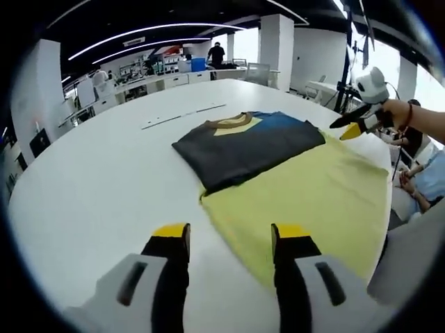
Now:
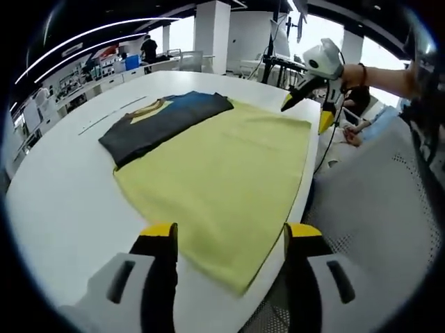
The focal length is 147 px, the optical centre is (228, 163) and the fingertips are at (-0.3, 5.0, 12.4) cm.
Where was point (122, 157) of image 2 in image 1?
[215, 181]
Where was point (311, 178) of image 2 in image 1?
[385, 234]
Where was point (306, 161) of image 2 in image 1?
[385, 215]
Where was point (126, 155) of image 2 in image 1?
[220, 180]
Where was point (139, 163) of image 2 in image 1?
[235, 192]
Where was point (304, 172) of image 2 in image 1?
[384, 228]
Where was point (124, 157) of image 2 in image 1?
[218, 183]
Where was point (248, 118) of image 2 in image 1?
[341, 159]
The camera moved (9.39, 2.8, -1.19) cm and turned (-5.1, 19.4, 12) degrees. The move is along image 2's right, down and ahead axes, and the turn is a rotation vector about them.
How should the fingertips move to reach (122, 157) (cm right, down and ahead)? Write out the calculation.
Same point in image 1: (215, 181)
Lens distortion: too large to triangulate
Depth by eye ≈ 20.1 cm
Right of the camera ≈ -18.1 cm
Down from the camera ≈ -1.0 cm
From the fingertips = (right, down, depth) - fingertips = (-18.1, -1.0, 20.1) - (-0.3, 5.0, 12.4) = (-17.8, -6.0, 7.7) cm
Between the fingers? no
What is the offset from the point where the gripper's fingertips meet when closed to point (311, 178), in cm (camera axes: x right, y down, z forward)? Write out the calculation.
Same point in image 1: (385, 234)
Lens distortion: too large to triangulate
Depth by eye ≈ 20.6 cm
Right of the camera ≈ 13.0 cm
Down from the camera ≈ 2.5 cm
From the fingertips = (right, down, depth) - fingertips = (13.0, 2.5, 20.6) - (-0.3, 5.0, 12.4) = (13.3, -2.5, 8.2) cm
Between the fingers? no
